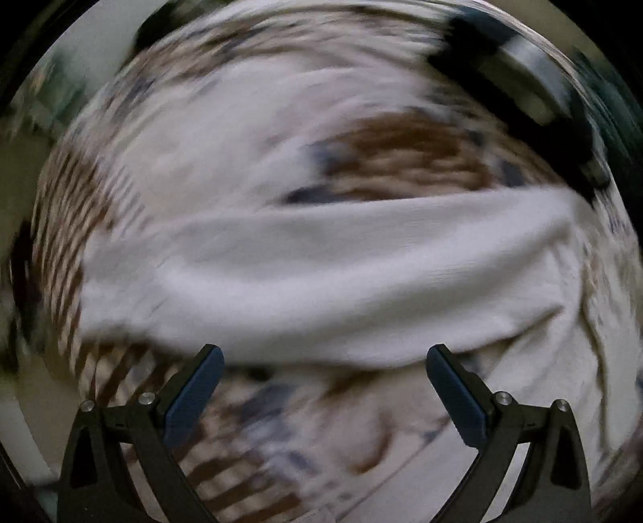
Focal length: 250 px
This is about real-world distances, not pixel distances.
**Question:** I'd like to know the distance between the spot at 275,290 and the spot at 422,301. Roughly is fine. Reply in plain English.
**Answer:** Taking depth into account, the spot at 275,290 and the spot at 422,301 are 4 inches apart.

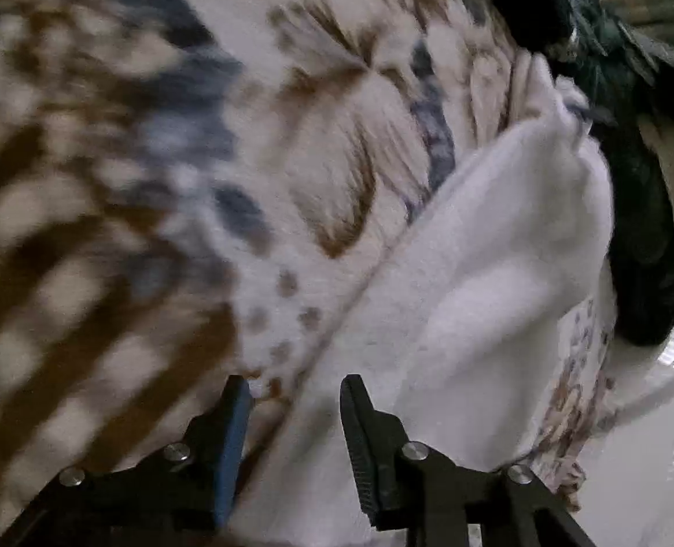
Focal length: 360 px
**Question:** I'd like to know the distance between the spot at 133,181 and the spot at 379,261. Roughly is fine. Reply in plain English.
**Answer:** Taking depth into account, the spot at 133,181 and the spot at 379,261 are 4 inches apart.

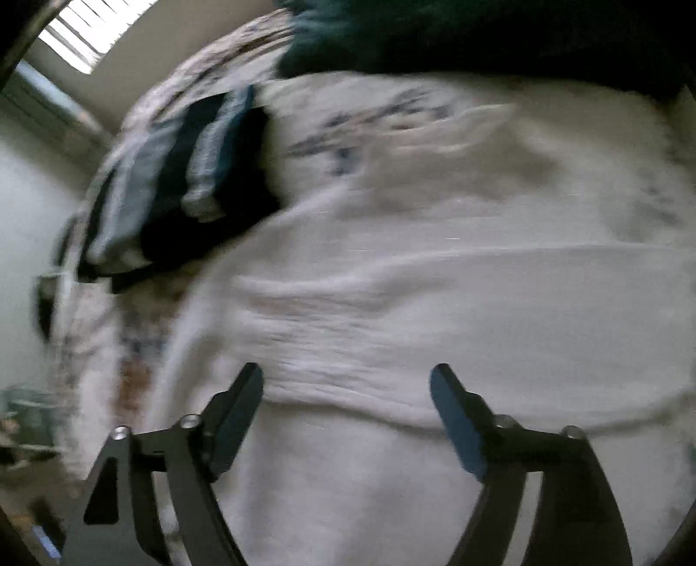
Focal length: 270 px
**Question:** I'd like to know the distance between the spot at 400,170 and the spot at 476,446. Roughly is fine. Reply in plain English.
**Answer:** Taking depth into account, the spot at 400,170 and the spot at 476,446 are 8 inches apart.

